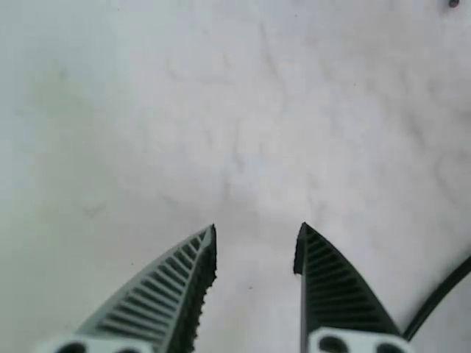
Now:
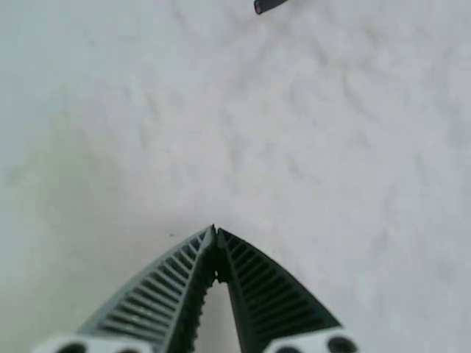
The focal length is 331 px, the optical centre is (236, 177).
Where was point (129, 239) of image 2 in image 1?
hidden
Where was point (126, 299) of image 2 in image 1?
on the gripper
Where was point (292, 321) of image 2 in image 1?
on the gripper
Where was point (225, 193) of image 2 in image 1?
hidden
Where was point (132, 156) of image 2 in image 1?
[211, 195]
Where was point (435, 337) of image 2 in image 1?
out of view
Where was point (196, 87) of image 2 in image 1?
[282, 135]
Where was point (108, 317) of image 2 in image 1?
on the gripper
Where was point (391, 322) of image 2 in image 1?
out of view
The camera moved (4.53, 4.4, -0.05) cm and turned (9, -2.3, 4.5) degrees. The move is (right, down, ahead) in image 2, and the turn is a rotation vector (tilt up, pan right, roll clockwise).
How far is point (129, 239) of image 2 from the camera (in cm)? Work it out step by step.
In image 1: hidden, so can't triangulate
Depth by eye ≈ 15.1 cm
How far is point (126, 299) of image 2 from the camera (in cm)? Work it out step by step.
In image 1: it moves with the camera, so can't triangulate
Depth by eye ≈ 8.9 cm
